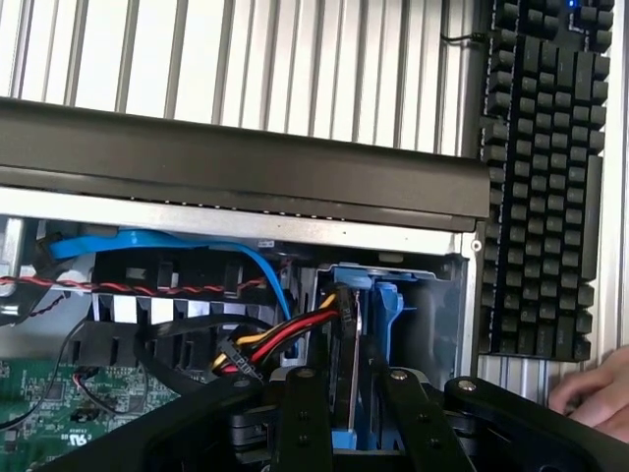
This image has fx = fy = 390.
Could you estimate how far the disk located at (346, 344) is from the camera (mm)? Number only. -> 179
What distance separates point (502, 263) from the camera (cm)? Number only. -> 33.0
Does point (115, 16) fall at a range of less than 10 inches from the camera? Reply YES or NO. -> NO
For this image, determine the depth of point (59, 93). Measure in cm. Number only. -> 31.7
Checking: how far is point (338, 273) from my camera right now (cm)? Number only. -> 18.0
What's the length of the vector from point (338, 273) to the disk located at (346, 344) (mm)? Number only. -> 33
